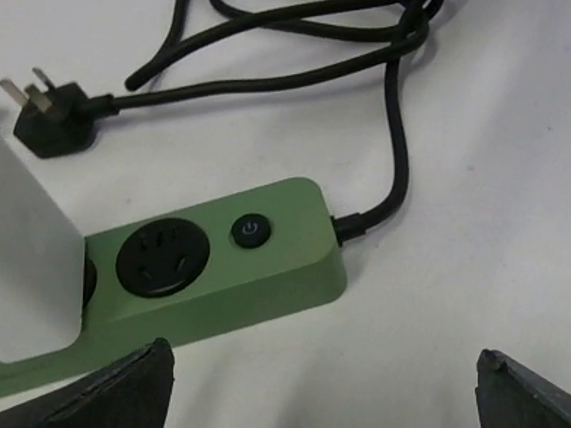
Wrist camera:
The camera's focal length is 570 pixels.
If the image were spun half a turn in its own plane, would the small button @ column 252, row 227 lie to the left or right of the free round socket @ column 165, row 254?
Left.
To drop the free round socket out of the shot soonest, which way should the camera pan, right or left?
Right.
